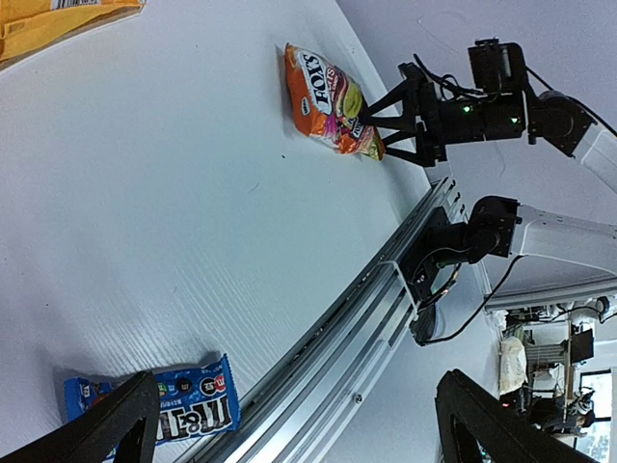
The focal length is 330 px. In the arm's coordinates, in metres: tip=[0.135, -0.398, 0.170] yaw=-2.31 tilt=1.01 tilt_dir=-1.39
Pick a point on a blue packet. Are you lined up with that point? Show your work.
Blue packet: pixel (200, 405)
Where the gripper would land if lowered straight down: (139, 347)
Offset right in the image ≈ 0.040 m
Offset up in the image ≈ -0.041 m
Image right, in the arm's axes = (cos(yaw), sin(yaw)) = (cos(-2.31), sin(-2.31)) = (-0.674, -0.739)
Image up, in the arm's axes = (-sin(yaw), cos(yaw)) = (0.739, -0.674)
Move = offset right × image right + offset up × image up = 0.040 × (-0.674, -0.739) + (-0.041) × (0.739, -0.674) = (-0.057, -0.002) m
Goal = tip + move = (0.135, -0.398) + (-0.057, -0.002) = (0.078, -0.400) m
Length of the move = √((-0.057)² + (-0.002)²) = 0.057 m
Lined up (within 0.02 m)? 0.057 ≥ 0.02, so no
